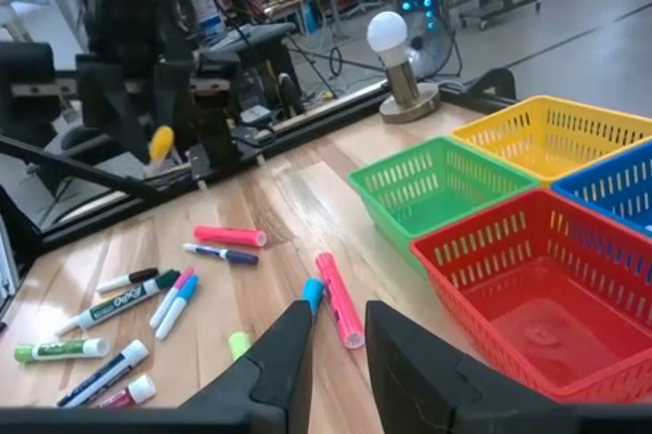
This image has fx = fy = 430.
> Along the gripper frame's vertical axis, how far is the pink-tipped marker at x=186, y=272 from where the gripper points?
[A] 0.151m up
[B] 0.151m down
B
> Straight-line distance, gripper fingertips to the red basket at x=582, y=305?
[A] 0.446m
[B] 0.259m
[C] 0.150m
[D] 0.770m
B
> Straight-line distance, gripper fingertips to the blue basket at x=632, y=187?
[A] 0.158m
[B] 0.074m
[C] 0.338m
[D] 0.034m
C
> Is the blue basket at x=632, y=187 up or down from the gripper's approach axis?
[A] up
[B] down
B
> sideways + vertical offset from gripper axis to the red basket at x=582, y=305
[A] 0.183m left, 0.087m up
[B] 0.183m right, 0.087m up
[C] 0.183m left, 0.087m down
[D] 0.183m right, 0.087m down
D
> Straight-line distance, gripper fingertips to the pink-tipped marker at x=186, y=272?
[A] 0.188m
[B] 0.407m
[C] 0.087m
B
